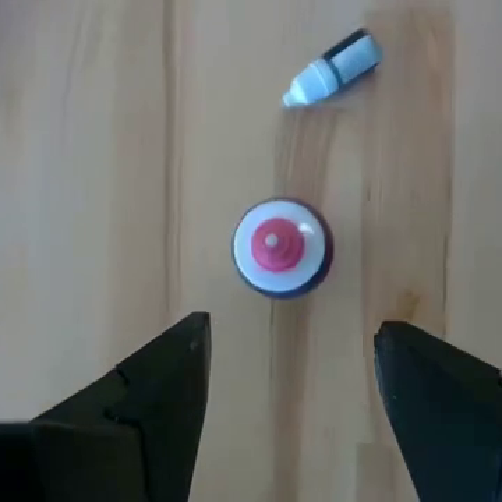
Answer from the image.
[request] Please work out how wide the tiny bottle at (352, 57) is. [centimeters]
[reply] It measures about 1.7 centimeters.
